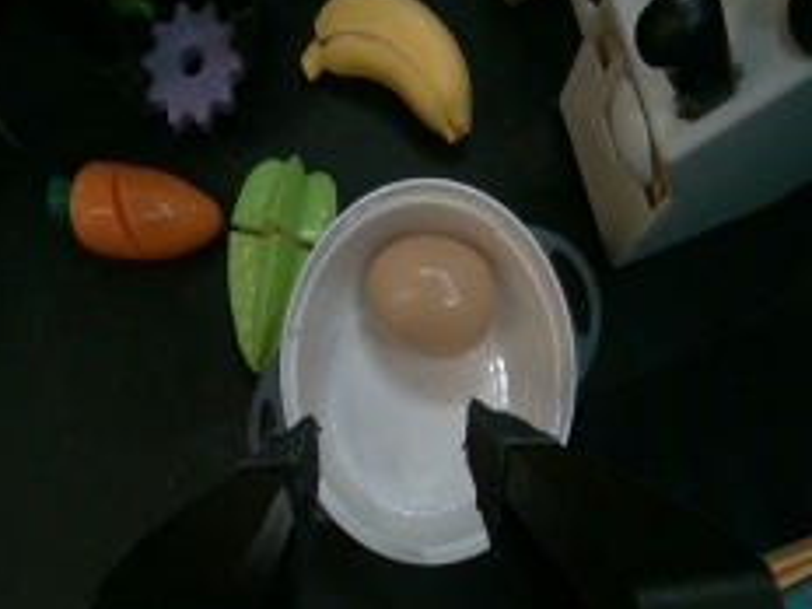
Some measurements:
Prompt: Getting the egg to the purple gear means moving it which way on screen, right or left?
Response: left

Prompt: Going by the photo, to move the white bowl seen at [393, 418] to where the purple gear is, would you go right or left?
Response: left

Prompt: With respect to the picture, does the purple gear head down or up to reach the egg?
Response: down

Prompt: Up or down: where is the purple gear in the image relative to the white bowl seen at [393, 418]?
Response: up

